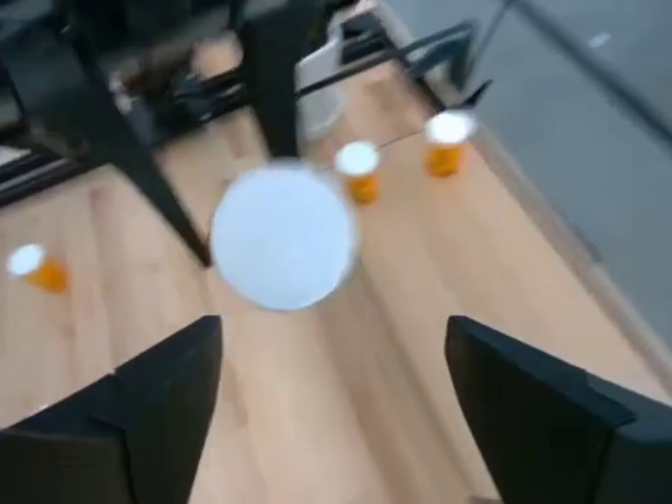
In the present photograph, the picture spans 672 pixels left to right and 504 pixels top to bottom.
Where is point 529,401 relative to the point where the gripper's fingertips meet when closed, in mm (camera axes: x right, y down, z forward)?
(31, 6, -31)

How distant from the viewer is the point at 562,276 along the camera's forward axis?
0.49 m

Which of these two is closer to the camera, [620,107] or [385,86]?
[385,86]

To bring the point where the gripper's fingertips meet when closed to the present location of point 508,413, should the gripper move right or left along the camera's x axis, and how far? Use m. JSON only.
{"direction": "right", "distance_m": 0.030}

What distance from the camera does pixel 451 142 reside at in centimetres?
51.0

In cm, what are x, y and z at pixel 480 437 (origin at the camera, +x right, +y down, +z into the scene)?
(2.9, 3.7, 9.4)

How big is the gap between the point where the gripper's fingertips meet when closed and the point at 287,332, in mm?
442

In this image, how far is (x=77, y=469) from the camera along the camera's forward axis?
0.05 m

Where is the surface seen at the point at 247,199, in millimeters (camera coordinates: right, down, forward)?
(-28, -16, 139)

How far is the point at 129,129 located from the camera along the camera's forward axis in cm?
15.1

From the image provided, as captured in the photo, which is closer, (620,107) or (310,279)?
(310,279)

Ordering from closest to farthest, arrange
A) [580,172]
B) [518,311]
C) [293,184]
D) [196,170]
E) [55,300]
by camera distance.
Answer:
[293,184] < [518,311] < [55,300] < [196,170] < [580,172]

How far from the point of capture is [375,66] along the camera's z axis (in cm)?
71.5

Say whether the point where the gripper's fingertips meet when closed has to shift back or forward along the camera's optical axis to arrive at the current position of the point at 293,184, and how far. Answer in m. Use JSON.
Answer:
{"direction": "forward", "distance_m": 0.031}

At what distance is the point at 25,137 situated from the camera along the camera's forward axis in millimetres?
169

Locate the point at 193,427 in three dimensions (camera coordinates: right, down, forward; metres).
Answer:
(-0.027, 0.033, 0.083)

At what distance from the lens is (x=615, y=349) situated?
455 mm

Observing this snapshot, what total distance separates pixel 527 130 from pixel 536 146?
7.7 cm

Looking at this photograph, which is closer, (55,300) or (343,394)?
(343,394)

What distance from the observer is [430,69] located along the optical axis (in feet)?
2.27

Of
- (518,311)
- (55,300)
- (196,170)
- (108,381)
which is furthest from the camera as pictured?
(196,170)

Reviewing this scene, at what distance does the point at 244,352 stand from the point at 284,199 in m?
0.43

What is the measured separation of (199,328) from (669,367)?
1.673 ft

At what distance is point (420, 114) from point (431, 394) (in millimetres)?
410

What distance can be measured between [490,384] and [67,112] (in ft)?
0.48

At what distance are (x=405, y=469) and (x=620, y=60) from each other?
1951mm

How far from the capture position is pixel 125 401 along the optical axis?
0.06 meters
